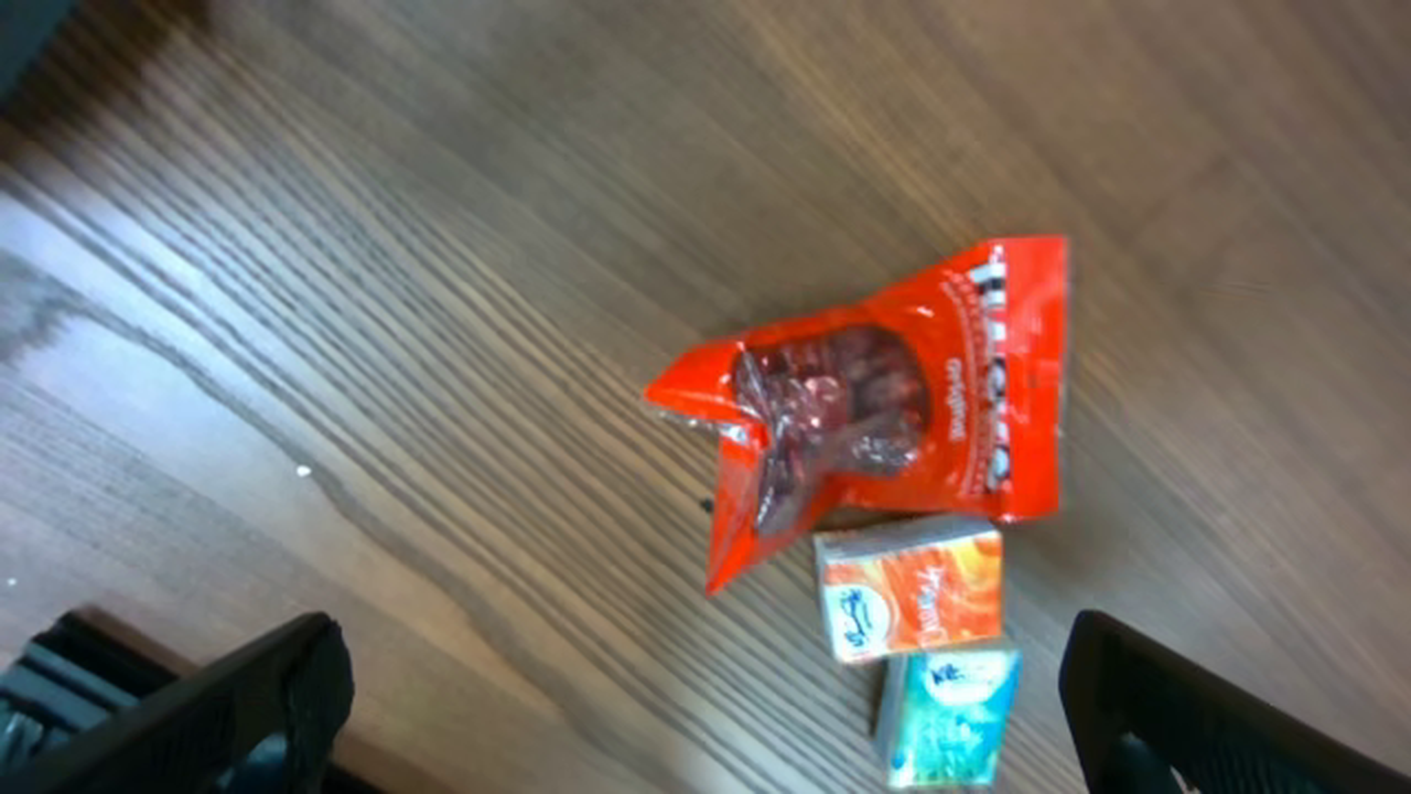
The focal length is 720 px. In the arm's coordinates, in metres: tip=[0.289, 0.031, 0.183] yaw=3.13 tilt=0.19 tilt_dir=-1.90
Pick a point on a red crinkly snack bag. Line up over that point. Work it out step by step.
Red crinkly snack bag: at (878, 404)
Spot straight below the gripper: (674, 370)
Offset right in the picture ≈ 0.070 m
Offset up in the picture ≈ -0.009 m
Picture right, in the arm's axes = (cos(yaw), sin(yaw)) = (cos(3.13), sin(3.13)) = (-1.000, 0.012)
Picture up, in the arm's axes = (-sin(yaw), cos(yaw)) = (-0.012, -1.000)
Move = offset right · picture right + offset up · picture up = 0.070 · (-1.000, 0.012) + (-0.009) · (-0.012, -1.000) = (-0.070, 0.010) m
Target = tip + move = (0.289, 0.031) + (-0.070, 0.010) = (0.219, 0.041) m
Length of the move = √((-0.070)² + 0.010²) = 0.071 m
Lined up before moving (within 0.02 m)? 0.071 ≥ 0.02, so no
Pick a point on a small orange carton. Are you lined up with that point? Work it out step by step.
Small orange carton: at (909, 574)
Spot straight below the gripper: (674, 370)
Offset right in the picture ≈ 0.094 m
Offset up in the picture ≈ -0.085 m
Picture right, in the arm's axes = (cos(yaw), sin(yaw)) = (cos(3.13), sin(3.13)) = (-1.000, 0.012)
Picture up, in the arm's axes = (-sin(yaw), cos(yaw)) = (-0.012, -1.000)
Move = offset right · picture right + offset up · picture up = 0.094 · (-1.000, 0.012) + (-0.085) · (-0.012, -1.000) = (-0.093, 0.086) m
Target = tip + move = (0.289, 0.031) + (-0.093, 0.086) = (0.196, 0.117) m
Length of the move = √((-0.093)² + 0.086²) = 0.127 m
Lined up (within 0.02 m)? 0.127 ≥ 0.02, so no
